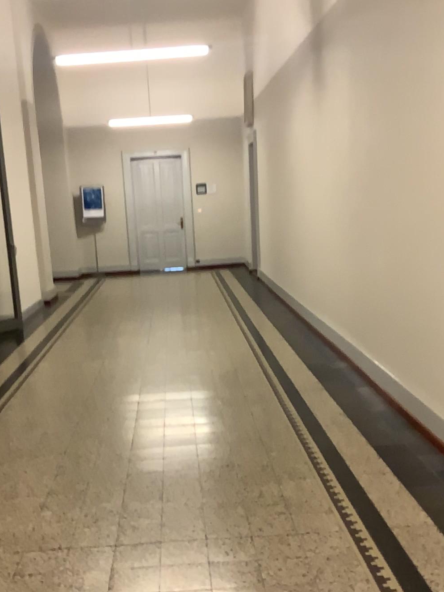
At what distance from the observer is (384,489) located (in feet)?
11.5

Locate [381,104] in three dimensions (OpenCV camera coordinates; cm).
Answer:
(106, -128, 485)

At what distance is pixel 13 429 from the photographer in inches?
188

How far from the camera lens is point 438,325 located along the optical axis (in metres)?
3.93

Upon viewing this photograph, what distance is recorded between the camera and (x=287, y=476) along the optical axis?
377cm

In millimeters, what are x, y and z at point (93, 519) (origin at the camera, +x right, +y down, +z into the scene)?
(-611, 1063, 3305)

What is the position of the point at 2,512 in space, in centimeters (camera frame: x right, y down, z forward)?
(-108, 107, 340)

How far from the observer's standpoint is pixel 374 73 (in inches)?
195

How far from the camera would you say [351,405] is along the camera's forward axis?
483cm

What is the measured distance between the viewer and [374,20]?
16.1 ft

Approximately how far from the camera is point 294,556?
9.52 feet

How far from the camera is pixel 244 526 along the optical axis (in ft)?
10.5
